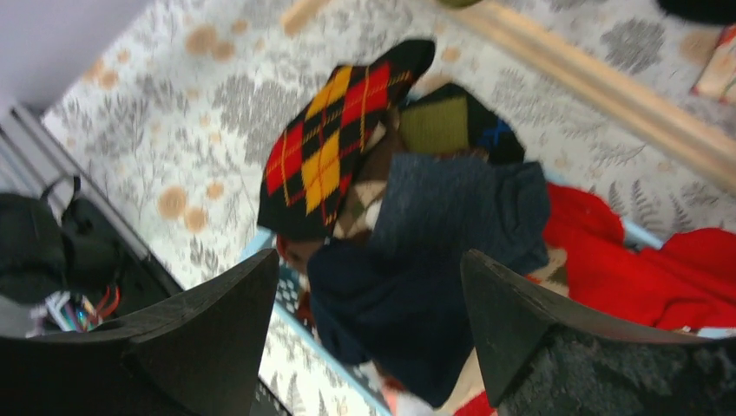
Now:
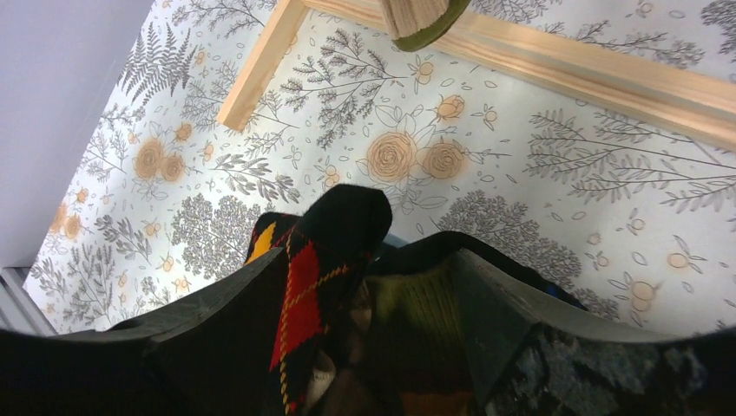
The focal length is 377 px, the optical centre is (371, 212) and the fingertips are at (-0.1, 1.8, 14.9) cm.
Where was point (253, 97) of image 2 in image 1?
[307, 16]
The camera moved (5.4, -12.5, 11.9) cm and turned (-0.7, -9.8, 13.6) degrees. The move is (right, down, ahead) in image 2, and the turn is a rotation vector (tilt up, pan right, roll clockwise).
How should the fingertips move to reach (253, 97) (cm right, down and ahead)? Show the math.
Same point in image 1: (307, 16)
Lens distortion: small
Without the rotation = (307, 16) rotated by (0.7, 9.8, -13.6) degrees = (327, 28)
Shift in x = 327 - 253 = 74 px
Pixels from centre = 327 - 371 = -44 px
Depth = (focal length × move right - pixels from centre × move ahead) / shift = (377 × 5.4 - (-44) × 11.9) / 74 = (2035.8 - (-523.6)) / 74 = 2559.4 / 74 = 34.6 cm
Right of the camera ≈ -11.0 cm
Down from the camera ≈ -10.6 cm
From the fingertips = (right, down, depth) - fingertips = (-11.0, -10.6, 34.6) - (-0.1, 1.8, 14.9) = (-10.9, -12.4, 19.7) cm
Would closing now pinch that exact spot? no
